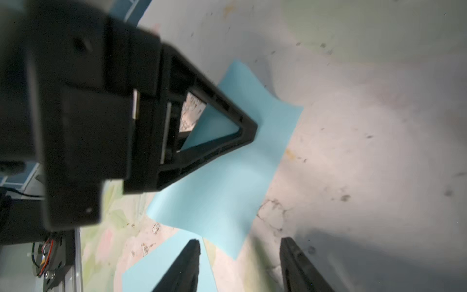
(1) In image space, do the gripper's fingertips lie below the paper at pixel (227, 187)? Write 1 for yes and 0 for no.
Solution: 1
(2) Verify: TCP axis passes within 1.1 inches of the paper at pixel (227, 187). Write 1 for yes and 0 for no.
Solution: 1
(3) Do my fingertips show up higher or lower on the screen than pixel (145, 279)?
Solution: higher
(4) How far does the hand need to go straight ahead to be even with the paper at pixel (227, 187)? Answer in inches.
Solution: 1.5 inches
